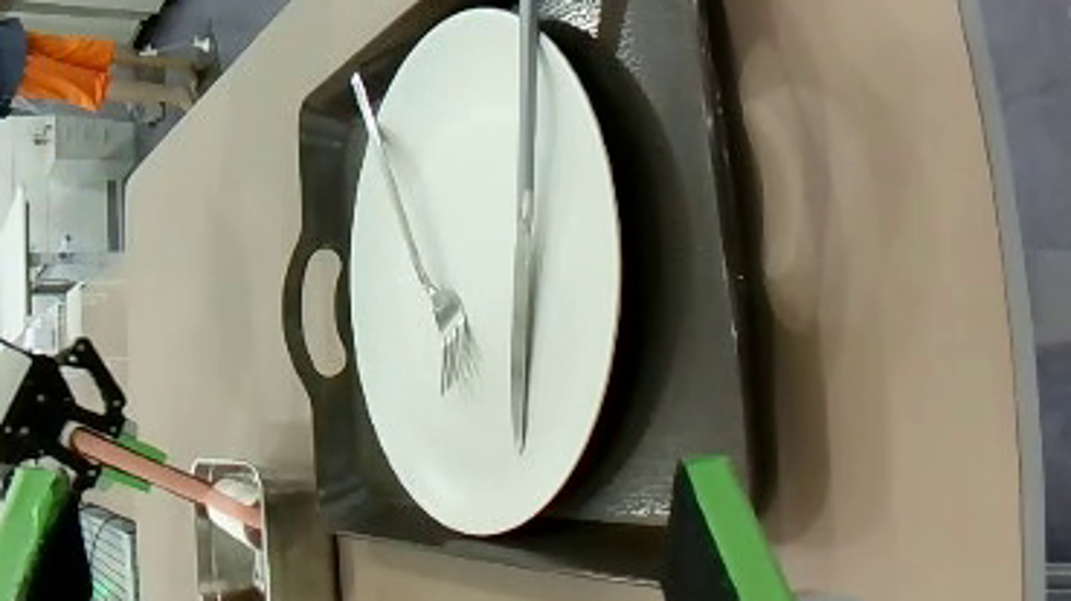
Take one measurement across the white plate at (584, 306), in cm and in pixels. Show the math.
Real size ≈ 25.5 cm
Opposite edges: (484, 10), (484, 532)
Size in pixels = 532 - 10 = 522 px
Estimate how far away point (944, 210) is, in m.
0.299
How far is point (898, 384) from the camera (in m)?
0.311
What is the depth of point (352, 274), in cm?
64.8
